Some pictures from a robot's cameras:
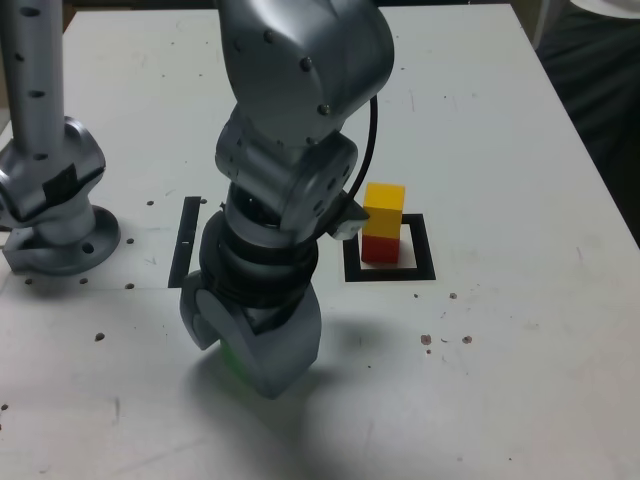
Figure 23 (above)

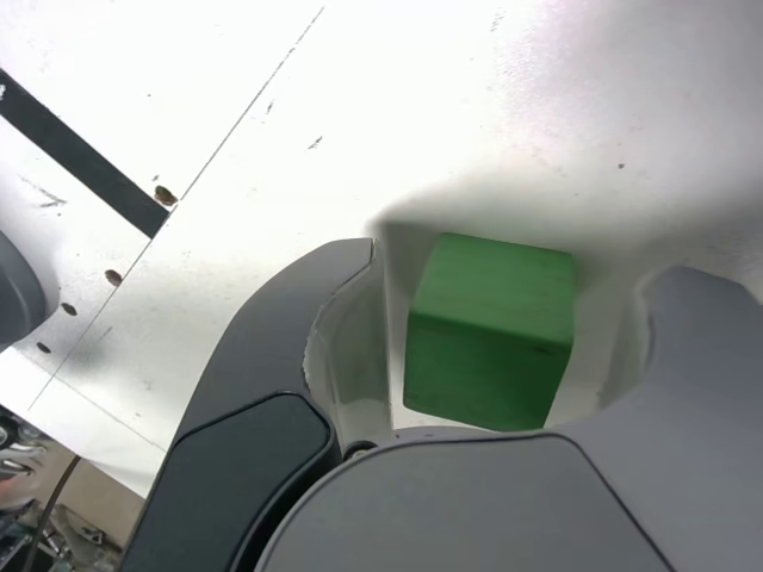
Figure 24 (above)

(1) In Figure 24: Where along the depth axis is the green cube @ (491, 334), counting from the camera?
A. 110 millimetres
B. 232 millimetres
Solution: A. 110 millimetres
